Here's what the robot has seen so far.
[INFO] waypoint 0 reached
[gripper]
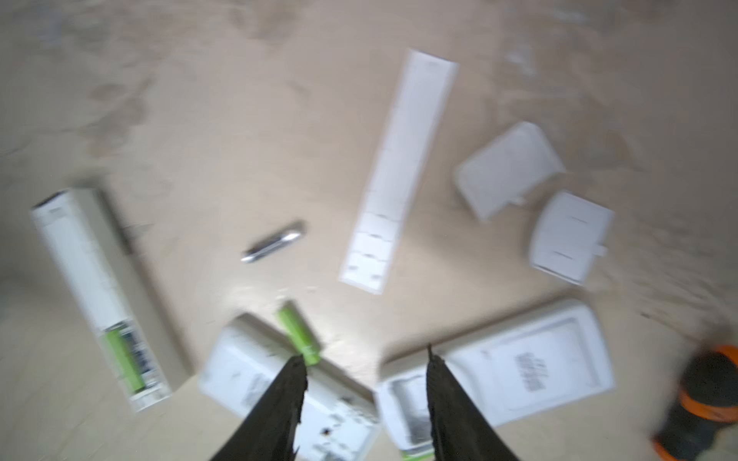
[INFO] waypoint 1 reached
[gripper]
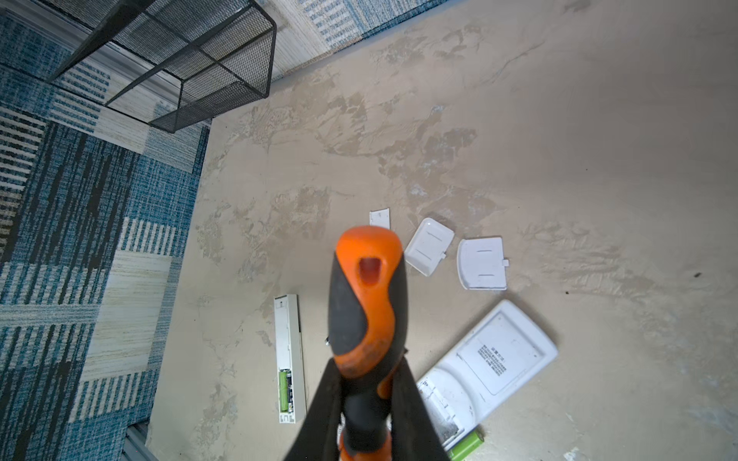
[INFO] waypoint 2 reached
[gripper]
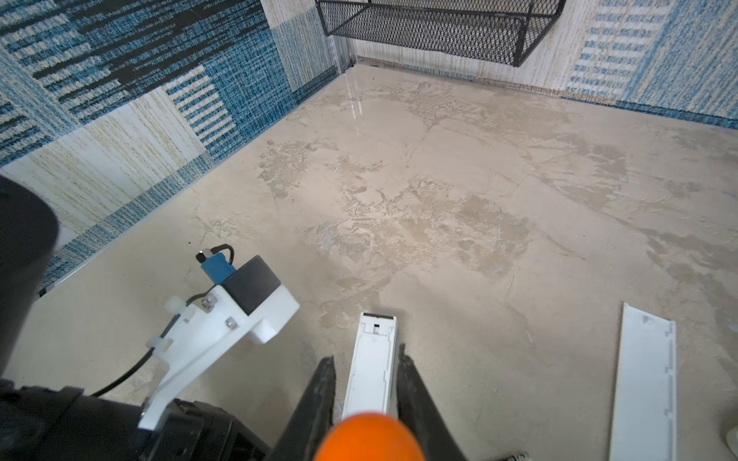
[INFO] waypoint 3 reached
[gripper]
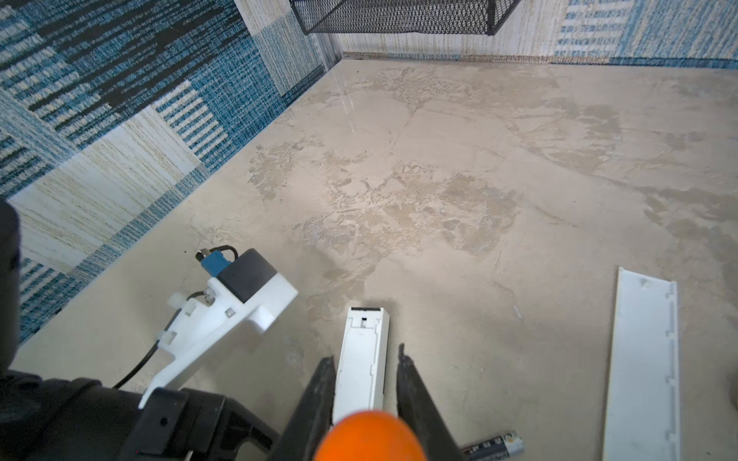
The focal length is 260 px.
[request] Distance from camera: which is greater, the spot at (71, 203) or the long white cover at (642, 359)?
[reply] the spot at (71, 203)
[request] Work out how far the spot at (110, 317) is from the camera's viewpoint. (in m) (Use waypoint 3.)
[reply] 0.304 m
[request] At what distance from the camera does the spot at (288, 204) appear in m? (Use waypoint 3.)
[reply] 0.331 m
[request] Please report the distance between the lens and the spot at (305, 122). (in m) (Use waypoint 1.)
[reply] 0.465 m
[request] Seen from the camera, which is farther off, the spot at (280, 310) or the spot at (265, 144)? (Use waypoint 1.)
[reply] the spot at (265, 144)
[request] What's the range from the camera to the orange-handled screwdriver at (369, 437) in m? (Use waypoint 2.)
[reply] 0.061 m
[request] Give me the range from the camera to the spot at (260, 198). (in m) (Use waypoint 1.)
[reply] 0.492 m
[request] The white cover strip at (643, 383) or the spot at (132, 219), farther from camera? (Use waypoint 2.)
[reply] the spot at (132, 219)
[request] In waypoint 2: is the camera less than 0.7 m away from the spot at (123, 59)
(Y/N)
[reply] Y
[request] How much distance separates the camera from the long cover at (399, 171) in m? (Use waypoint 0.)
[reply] 0.174 m
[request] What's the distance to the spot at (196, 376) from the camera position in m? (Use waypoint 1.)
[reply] 0.487 m
